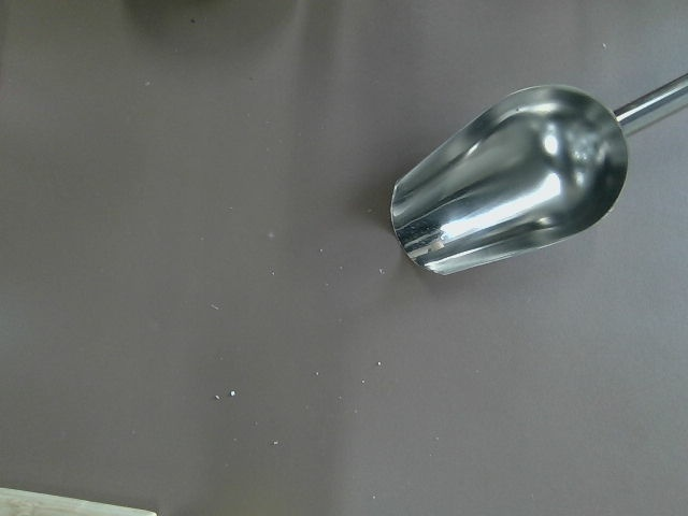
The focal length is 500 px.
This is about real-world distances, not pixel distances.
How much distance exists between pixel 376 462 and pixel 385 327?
3.48 inches

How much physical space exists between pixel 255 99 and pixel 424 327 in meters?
0.203

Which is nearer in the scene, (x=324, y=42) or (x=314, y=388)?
(x=314, y=388)

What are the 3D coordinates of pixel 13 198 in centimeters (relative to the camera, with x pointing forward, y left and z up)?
(36.6, 24.5, 4.3)

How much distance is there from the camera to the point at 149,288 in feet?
1.152

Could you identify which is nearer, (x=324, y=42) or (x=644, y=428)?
(x=644, y=428)

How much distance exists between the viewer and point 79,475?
0.339m

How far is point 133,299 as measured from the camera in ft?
1.151

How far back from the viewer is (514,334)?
33.0 centimetres

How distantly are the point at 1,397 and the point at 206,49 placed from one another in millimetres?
290

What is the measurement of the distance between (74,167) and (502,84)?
31.5cm

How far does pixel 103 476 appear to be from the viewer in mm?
338

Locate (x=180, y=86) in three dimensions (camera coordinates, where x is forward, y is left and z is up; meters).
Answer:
(0.367, 0.122, 0.126)

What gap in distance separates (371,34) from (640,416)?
317 mm

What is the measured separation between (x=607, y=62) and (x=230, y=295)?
12.19 inches

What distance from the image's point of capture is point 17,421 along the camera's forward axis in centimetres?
34.6

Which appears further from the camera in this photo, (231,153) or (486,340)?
(231,153)

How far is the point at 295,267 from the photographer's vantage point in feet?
1.134

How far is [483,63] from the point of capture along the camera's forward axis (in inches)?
13.89

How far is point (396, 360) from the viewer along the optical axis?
1.094 ft

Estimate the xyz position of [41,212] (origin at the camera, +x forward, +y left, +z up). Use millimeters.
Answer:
(363, 223, 32)
